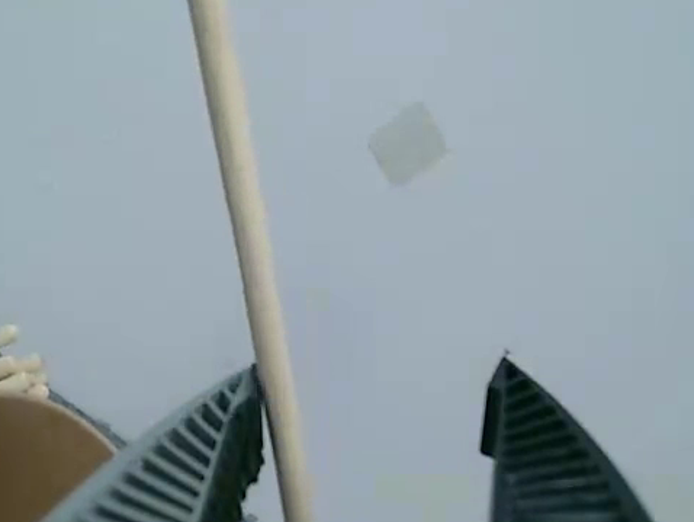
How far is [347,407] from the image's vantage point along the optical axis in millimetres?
523

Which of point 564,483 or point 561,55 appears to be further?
point 561,55

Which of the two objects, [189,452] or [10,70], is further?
[10,70]

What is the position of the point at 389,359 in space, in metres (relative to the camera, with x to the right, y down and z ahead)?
(0.033, 0.076, 0.512)

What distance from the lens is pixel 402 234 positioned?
488mm

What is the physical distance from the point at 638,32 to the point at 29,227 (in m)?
0.459

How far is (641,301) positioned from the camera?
1.659 ft

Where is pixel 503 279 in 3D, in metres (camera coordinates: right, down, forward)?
(0.116, 0.014, 0.496)

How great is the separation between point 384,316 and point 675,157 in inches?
9.26

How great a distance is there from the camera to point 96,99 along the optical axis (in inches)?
18.31

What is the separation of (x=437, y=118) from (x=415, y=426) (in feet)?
0.784

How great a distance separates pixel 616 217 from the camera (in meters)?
0.489

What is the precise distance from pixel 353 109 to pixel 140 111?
153mm

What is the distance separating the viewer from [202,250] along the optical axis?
0.501 m

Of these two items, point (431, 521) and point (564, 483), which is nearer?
point (564, 483)

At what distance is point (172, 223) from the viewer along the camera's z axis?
495 mm

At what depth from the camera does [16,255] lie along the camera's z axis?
0.499 metres
